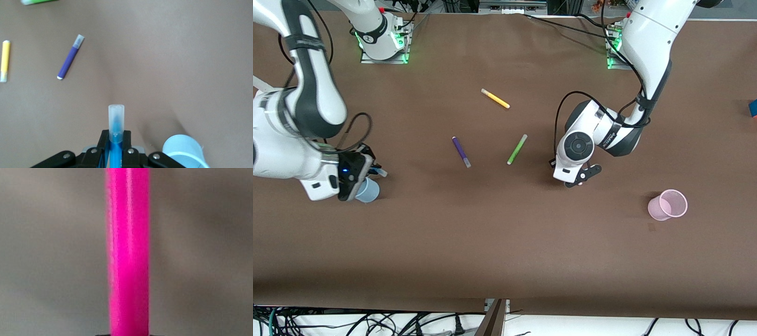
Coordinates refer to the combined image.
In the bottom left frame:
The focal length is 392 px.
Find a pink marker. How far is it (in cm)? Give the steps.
Position in the image: (128, 228)
Edges: (108, 247), (148, 247)
Size in the image = 148 - 108 = 40 px
Physical size: about 1.4 cm
Distance = focal length * physical size / size in the image = 392 * 1.4 / 40 = 13.7 cm
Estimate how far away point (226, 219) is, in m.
0.164
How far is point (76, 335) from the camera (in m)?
0.203
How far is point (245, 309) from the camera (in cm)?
17.5
